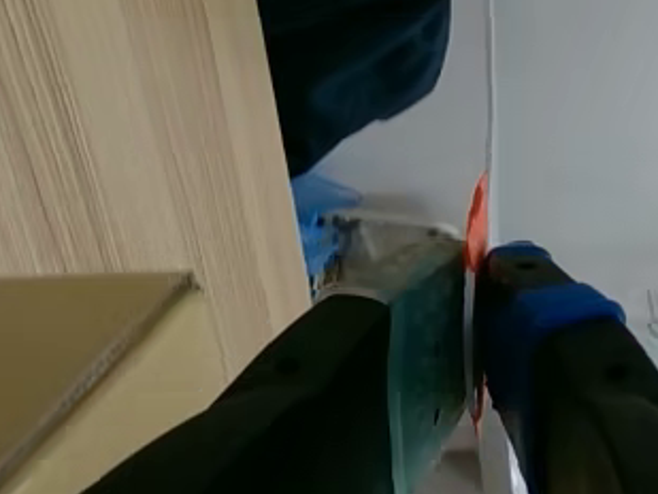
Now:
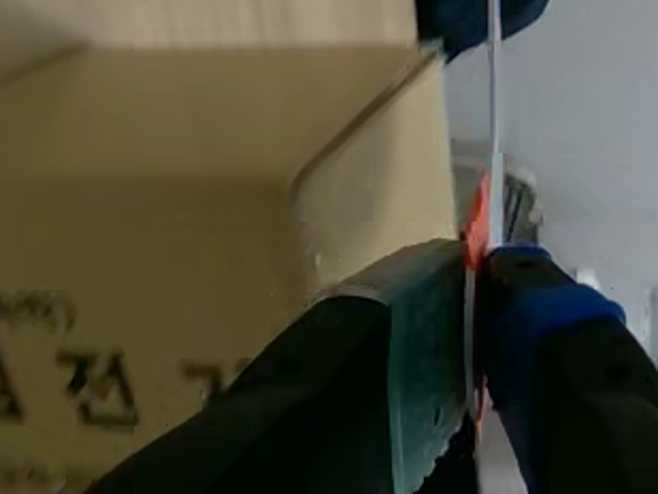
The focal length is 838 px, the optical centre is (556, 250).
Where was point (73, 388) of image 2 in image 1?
out of view
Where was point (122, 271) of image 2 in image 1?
out of view
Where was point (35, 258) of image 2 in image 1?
out of view
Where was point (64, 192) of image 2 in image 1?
out of view
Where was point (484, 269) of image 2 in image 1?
on the gripper
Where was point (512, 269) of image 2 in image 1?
on the gripper
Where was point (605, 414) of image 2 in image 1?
on the gripper
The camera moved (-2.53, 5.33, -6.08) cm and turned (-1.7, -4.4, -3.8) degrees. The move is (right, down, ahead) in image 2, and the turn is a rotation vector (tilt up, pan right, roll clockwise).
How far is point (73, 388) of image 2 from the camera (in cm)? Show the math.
In image 1: out of view, so can't triangulate
Depth ≈ 17.7 cm
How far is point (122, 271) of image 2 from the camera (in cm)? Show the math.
In image 1: out of view, so can't triangulate
Depth ≈ 16.0 cm
